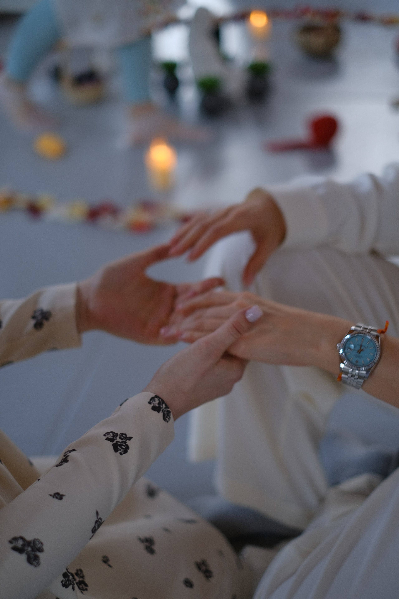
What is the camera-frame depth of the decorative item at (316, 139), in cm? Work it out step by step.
Edges: (268, 142), (332, 138)
Real size parallel to the image plane ≈ 19.0 cm
Size in pixels = √((332 - 268)² + (142 - 138)²) = 64 px
Focal length ≈ 880 px
Distance = focal length · real size / size in pixels = 880 · 19.0 / 64 = 261.2 cm
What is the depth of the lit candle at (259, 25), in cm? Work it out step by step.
Edges: (258, 9), (258, 40)
Real size parallel to the image plane ≈ 14.0 cm
Size in pixels = 40 - 9 = 31 px
Distance = focal length · real size / size in pixels = 880 · 14.0 / 31 = 397.4 cm
